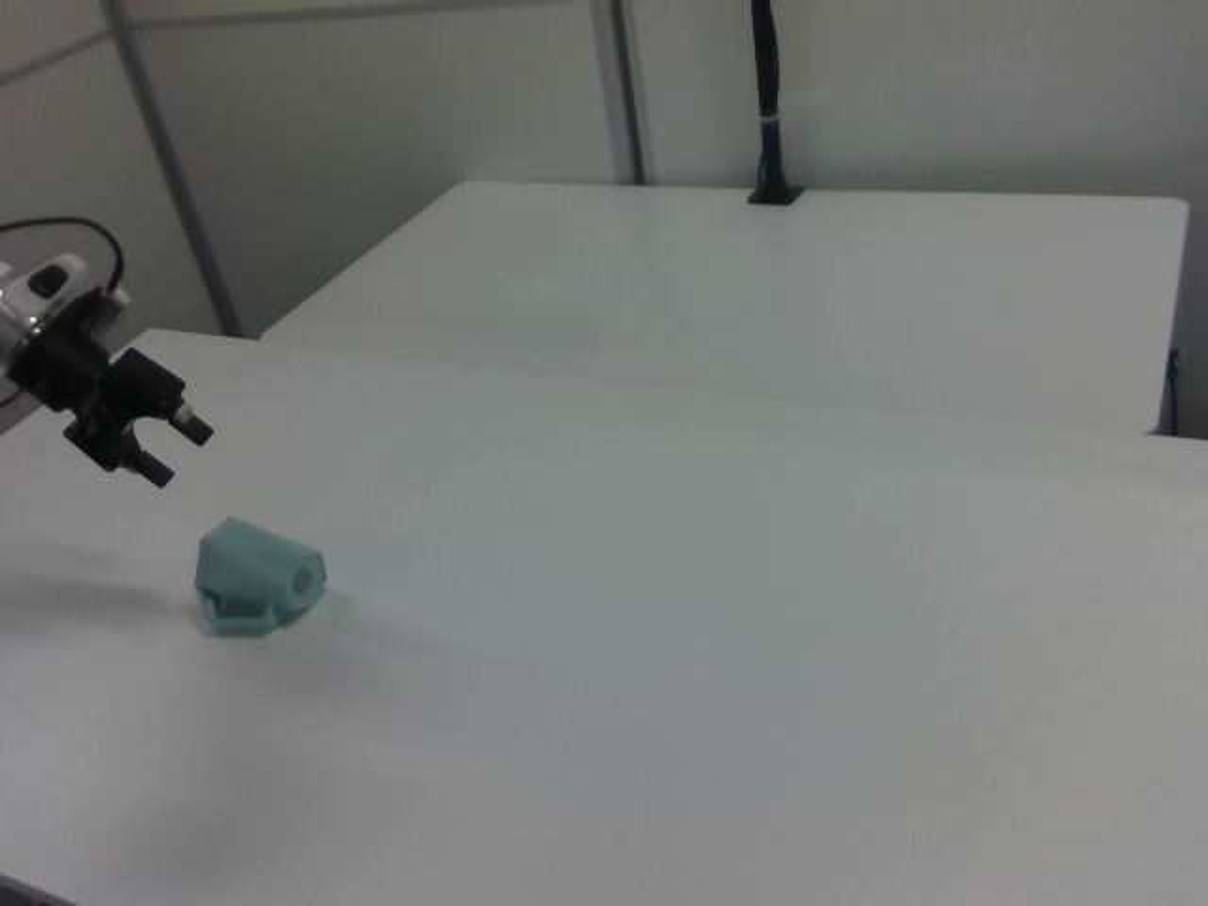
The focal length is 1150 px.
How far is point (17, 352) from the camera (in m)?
1.026
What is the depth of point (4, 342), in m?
1.010
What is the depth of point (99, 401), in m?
1.054
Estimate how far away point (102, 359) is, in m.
1.053
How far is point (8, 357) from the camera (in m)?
1.019
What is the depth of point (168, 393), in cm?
103.9
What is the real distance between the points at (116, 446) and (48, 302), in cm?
15.1
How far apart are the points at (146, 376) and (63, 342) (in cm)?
8.2
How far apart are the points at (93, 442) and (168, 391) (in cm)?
13.5
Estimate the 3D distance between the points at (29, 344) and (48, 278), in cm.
6.2
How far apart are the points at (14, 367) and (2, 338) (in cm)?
3.4
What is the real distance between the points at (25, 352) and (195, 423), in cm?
15.7
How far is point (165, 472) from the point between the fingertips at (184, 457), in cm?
4.3
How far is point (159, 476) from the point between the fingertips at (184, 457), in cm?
4.4
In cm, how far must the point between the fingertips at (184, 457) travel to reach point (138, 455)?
5.4
